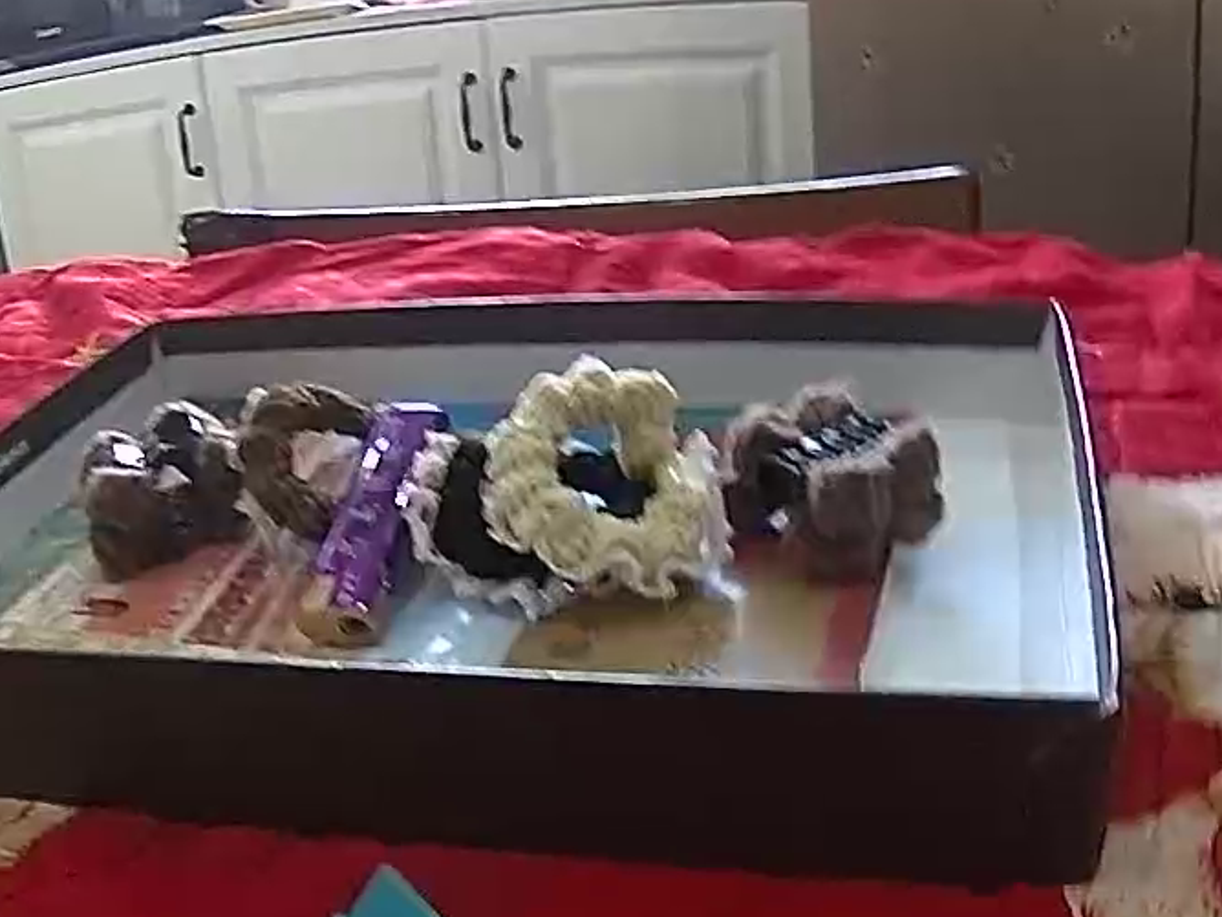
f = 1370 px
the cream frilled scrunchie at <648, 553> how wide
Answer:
0.058 metres
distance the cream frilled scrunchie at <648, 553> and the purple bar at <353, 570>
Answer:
0.073 metres
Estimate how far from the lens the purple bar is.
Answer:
0.325 metres
